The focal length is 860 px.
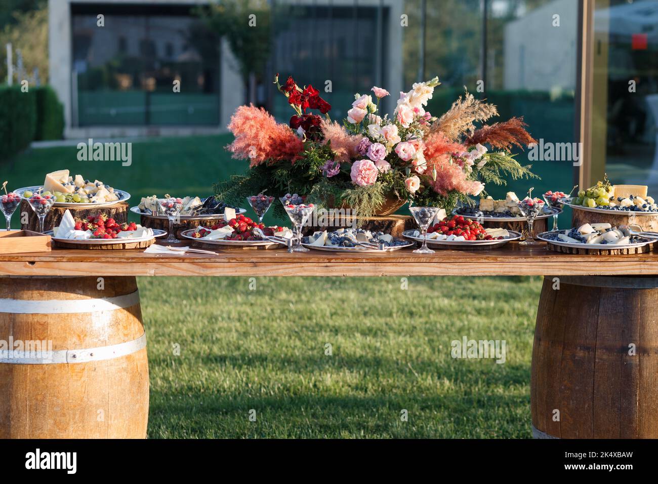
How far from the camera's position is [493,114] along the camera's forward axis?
377 centimetres

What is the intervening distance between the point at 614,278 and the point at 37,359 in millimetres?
2249

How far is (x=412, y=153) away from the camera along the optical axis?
356 cm

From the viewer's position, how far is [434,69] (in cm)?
1063

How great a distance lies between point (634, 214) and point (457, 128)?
0.81 meters

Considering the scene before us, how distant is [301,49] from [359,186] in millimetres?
12353

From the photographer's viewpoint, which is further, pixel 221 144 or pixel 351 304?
pixel 221 144

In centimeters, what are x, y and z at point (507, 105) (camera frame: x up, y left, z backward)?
(142, -185, -887)

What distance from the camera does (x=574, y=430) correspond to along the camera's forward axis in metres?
3.56

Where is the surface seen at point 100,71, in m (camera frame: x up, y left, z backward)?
(5.26, 7.04, -26.36)

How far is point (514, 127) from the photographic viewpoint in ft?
12.2

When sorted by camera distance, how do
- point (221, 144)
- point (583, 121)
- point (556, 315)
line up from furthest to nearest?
point (221, 144), point (583, 121), point (556, 315)

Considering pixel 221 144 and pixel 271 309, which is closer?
pixel 271 309

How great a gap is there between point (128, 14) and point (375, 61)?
16.0m

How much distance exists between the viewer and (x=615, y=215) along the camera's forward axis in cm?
352

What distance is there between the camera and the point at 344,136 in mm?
3641

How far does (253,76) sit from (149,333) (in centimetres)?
2195

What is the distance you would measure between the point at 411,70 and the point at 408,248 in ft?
27.4

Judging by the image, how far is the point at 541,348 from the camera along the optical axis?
3693 millimetres

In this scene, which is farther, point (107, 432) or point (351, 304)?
point (351, 304)

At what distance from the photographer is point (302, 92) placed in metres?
3.82

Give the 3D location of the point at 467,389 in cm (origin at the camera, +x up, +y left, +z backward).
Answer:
(-91, -86, -529)
